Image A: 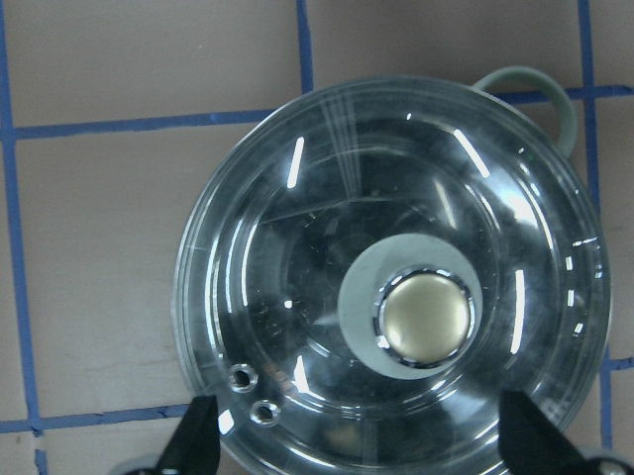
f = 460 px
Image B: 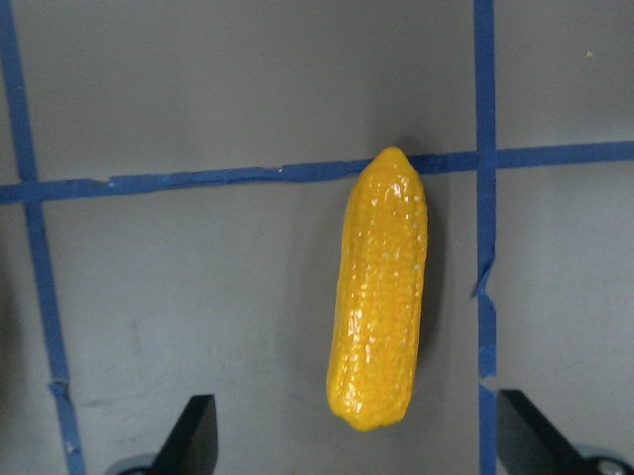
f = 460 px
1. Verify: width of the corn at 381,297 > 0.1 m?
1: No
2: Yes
1
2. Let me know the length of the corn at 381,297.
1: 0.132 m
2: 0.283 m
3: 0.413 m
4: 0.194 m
1
